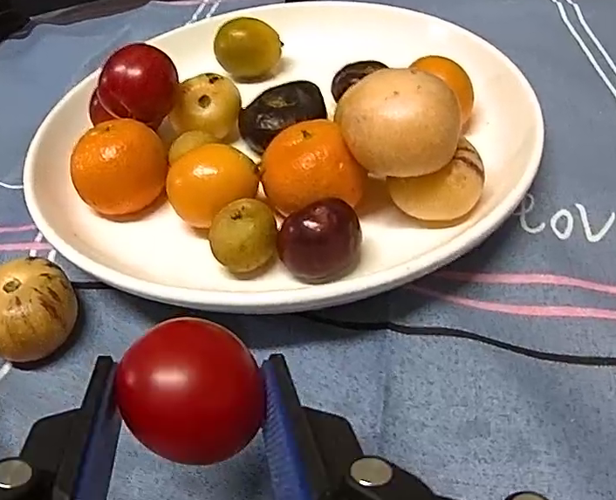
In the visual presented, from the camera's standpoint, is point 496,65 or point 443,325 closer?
point 443,325

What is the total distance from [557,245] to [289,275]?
114mm

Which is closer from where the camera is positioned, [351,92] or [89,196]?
[351,92]

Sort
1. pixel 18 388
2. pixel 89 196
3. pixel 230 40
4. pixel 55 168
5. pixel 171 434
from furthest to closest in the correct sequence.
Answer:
pixel 230 40, pixel 55 168, pixel 89 196, pixel 18 388, pixel 171 434

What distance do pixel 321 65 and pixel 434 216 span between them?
0.157 metres

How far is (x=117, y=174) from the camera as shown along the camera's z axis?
222mm

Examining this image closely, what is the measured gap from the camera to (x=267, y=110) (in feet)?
0.831

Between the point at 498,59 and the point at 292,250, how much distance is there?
6.52 inches

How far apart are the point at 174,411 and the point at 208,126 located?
186 millimetres

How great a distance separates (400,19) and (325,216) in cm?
19.0

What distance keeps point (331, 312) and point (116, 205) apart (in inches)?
4.25

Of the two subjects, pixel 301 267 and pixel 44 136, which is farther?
pixel 44 136

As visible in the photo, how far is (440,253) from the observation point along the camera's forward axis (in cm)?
17.2

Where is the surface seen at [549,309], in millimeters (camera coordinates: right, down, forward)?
(93, 22, 188)

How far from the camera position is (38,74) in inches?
15.15

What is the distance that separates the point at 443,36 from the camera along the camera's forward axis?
0.970 feet

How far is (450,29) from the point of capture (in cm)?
29.3

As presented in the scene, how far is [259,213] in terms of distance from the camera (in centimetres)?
19.9

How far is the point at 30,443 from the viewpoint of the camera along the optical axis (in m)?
0.079

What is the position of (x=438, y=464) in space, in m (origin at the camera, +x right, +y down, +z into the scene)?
(0.042, 0.065, 0.153)

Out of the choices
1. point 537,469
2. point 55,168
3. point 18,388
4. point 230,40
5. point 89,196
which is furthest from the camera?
point 230,40

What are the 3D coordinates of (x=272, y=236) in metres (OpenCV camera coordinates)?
(-0.013, -0.005, 0.201)

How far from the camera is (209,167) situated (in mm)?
212
